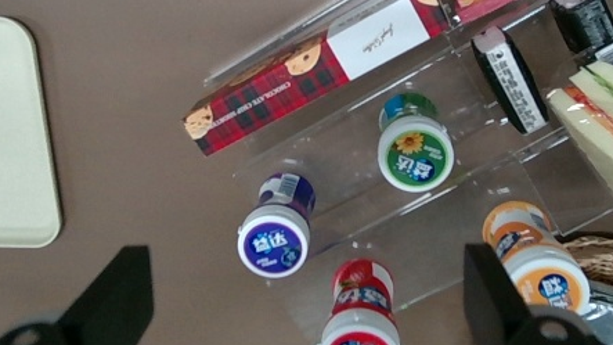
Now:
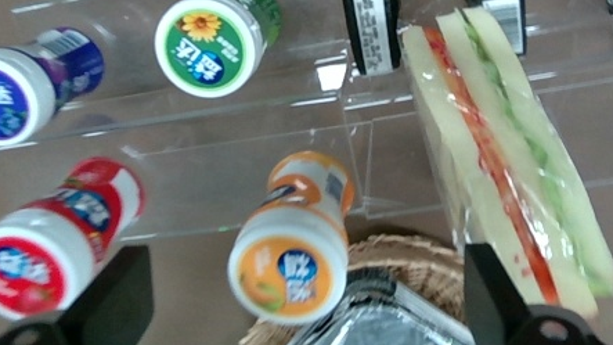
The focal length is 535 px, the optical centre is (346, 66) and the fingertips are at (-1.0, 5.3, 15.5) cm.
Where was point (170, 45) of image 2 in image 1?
[391, 163]
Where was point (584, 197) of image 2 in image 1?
out of view
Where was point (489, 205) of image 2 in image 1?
out of view
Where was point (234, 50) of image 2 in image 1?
[438, 151]
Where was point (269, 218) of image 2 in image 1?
[519, 260]
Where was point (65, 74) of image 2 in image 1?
[303, 208]
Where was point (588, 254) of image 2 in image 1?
out of view
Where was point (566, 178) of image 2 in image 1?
out of view
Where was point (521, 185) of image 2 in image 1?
out of view
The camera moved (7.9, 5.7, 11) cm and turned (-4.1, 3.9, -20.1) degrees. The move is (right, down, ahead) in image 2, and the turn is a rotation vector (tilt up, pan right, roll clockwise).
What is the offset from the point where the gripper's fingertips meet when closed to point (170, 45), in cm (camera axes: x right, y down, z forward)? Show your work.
Match in image 1: (391, 163)
Lens distortion: small
Without the rotation = (391, 163) rotated by (4.1, -3.9, 20.1) degrees = (326, 128)
Disparity in x = 326 − 170 = 156 px
Pixels from centre = 326 − 346 = -20 px
Depth = (focal length × move right − pixels from centre × move ahead) / disparity = (535 × 7.9 − (-20) × 11) / 156 = (4226.5 − (-220)) / 156 = 4446.5 / 156 = 28.5 cm
Right of the camera = (x − centre x) × depth / focal length = (170 − 346) × 28.5 / 535 = -9.4 cm
Down from the camera = (y − centre y) × depth / focal length = (45 − 66) × 28.5 / 535 = -1.1 cm
Offset = (right, down, depth) − fingertips = (-9.4, -1.1, 28.5) − (-1.0, 5.3, 15.5) = (-8.4, -6.4, 13.0) cm
Between the fingers? no
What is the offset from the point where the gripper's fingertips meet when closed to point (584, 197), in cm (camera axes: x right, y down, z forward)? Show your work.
Match in image 1: out of view, so can't triangulate
Depth ≈ 23.0 cm
Right of the camera = (x − centre x) × depth / focal length = (584 − 346) × 23.0 / 535 = 10.2 cm
Down from the camera = (y − centre y) × depth / focal length = (197 − 66) × 23.0 / 535 = 5.6 cm
Offset = (right, down, depth) − fingertips = (10.2, 5.6, 23.0) − (-1.0, 5.3, 15.5) = (11.2, 0.3, 7.5) cm
Between the fingers? no
